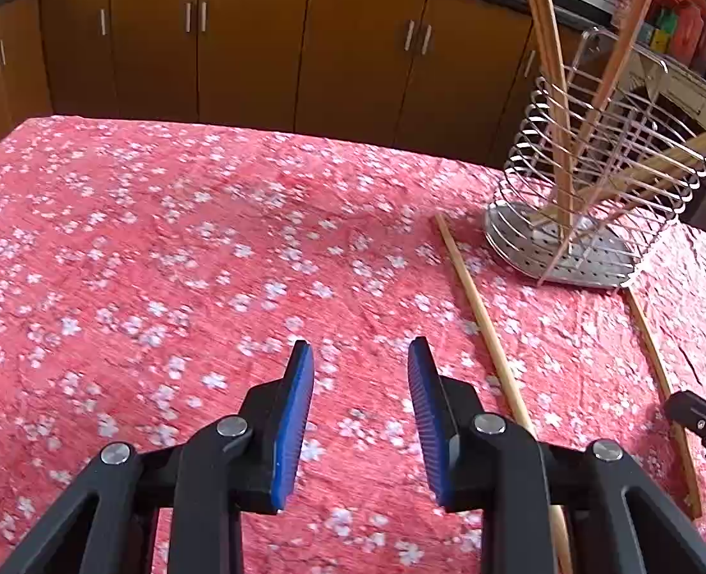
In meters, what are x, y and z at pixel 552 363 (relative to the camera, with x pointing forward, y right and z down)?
(0.210, 0.118, 0.048)

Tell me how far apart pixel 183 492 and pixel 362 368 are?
0.139 m

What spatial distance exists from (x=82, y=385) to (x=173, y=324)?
60 mm

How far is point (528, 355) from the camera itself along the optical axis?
213mm

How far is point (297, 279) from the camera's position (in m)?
0.226

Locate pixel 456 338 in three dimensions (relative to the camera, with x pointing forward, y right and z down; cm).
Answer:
(21.5, 5.7, 3.0)

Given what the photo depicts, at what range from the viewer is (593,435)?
7.09 inches

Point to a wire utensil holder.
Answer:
(600,194)

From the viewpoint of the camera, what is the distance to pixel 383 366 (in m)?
0.197

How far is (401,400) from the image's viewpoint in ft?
0.608

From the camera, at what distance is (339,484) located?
0.504 ft

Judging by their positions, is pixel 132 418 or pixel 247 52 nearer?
pixel 132 418

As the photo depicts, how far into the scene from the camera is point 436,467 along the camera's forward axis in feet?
0.245

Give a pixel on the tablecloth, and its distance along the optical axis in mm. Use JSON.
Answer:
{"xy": [140, 284], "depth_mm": 204}

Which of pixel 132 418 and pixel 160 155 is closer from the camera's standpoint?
pixel 132 418

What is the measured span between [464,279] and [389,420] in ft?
0.347

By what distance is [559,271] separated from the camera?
10.04 inches

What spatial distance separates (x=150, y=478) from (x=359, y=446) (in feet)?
0.371

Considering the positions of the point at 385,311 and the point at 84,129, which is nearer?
the point at 385,311
